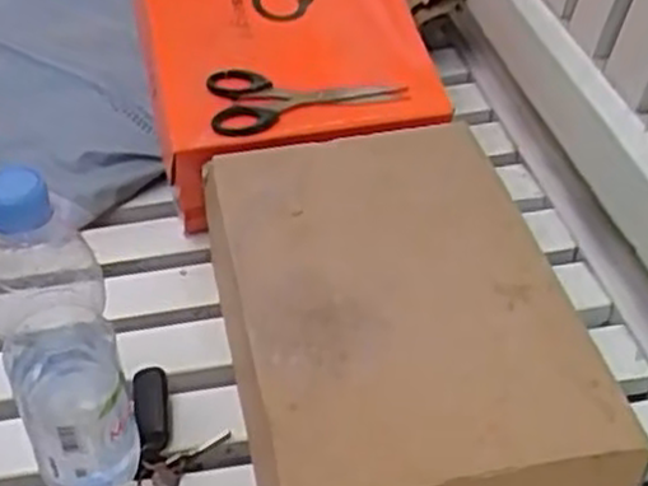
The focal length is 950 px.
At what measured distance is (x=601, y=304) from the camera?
761 mm

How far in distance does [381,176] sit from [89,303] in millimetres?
236

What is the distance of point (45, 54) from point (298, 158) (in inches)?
14.03

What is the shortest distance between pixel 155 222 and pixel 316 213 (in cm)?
21.6

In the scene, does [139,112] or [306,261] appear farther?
[139,112]

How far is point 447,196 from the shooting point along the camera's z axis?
676mm

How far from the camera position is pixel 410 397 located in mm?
534

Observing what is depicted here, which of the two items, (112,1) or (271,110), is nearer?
(271,110)

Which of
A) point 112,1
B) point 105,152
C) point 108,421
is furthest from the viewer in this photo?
point 112,1

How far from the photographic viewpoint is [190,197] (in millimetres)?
770

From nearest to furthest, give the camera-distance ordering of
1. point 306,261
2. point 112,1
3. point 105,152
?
point 306,261 < point 105,152 < point 112,1

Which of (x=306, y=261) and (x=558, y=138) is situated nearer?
(x=306, y=261)

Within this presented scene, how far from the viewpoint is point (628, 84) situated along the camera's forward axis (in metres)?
0.722

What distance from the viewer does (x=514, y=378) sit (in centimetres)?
55.6

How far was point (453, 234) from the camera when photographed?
2.109ft

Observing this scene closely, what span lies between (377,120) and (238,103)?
11.0cm

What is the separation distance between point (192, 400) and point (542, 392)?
0.840ft

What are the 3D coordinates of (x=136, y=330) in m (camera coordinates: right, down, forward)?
(-0.144, 0.067, 0.723)

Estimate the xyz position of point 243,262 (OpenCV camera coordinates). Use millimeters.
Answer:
(-53, 13, 623)

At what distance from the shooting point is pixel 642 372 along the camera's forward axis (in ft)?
2.308

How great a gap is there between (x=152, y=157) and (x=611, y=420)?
486mm

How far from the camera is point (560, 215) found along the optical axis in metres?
0.824

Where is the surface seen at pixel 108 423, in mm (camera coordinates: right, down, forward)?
(-129, 108, 561)
